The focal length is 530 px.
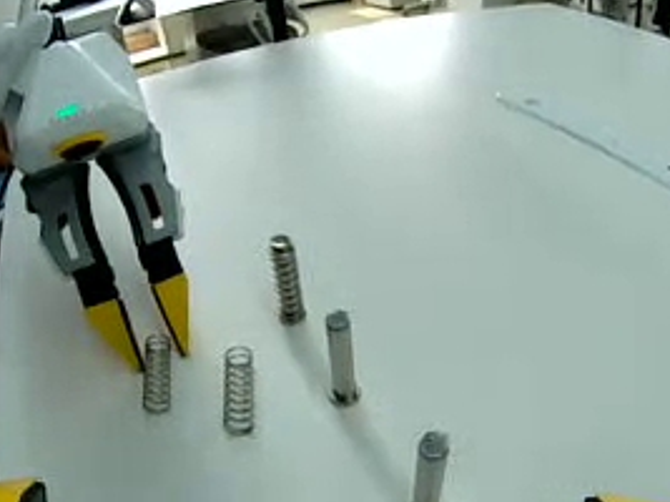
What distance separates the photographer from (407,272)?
1.187 feet

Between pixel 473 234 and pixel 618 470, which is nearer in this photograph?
pixel 618 470

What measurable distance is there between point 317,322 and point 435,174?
20.7 centimetres

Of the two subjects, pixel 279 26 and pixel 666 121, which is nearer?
pixel 666 121

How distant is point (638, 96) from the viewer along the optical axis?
615mm

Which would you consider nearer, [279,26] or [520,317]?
[520,317]

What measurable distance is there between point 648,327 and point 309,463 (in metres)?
0.226

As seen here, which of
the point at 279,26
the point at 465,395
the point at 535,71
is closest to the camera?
the point at 465,395

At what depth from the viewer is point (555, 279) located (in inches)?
13.49

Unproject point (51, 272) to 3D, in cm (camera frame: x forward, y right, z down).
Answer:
(38.9, -22.9, 1.8)

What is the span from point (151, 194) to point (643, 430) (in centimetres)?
30.6

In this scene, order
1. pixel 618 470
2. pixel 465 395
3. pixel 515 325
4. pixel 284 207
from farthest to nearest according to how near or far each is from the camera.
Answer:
pixel 284 207
pixel 515 325
pixel 465 395
pixel 618 470

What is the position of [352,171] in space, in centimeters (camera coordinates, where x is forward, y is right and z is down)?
(48.0, 1.6, -7.1)

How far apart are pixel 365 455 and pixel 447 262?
163 mm

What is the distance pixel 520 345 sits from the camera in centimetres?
29.9

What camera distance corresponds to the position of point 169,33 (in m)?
3.264

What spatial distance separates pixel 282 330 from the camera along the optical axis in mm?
324

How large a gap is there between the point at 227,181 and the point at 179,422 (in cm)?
26.7

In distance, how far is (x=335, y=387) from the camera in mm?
273

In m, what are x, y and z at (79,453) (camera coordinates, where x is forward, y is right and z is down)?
(0.252, -0.138, 0.112)

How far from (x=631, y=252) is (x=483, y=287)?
0.424ft

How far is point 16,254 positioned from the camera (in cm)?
41.3

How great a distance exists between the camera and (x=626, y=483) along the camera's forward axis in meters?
0.217
